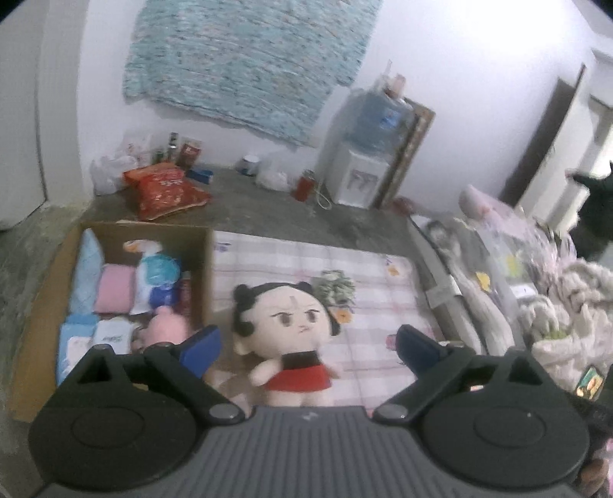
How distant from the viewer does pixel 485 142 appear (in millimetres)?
1873

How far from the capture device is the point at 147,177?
1225 mm

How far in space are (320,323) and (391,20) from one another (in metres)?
1.845

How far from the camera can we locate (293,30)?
126.0 cm

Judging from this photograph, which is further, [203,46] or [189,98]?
[189,98]

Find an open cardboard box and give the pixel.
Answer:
(207, 276)

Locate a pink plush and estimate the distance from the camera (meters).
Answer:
(168, 325), 0.389 meters

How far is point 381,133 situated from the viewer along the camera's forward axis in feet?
5.165

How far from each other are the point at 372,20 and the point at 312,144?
94.7cm

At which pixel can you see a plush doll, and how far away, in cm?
[291, 325], 41.1 cm

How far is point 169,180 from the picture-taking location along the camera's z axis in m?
1.273

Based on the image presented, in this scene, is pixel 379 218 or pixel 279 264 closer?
pixel 279 264

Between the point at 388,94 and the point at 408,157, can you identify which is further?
the point at 408,157

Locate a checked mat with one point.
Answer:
(306, 261)

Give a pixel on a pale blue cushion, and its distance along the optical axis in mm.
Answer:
(88, 268), 402 mm

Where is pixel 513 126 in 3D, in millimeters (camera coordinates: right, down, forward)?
(1751, -1137, 1782)

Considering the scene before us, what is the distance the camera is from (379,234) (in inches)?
68.47

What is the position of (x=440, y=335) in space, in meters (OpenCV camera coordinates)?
(0.315, 0.180, 0.621)

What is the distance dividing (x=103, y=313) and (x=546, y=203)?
136.33 inches

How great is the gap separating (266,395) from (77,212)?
1.423m

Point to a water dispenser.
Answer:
[363,168]

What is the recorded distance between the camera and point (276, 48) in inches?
52.20

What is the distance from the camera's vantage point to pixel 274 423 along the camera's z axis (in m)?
0.056
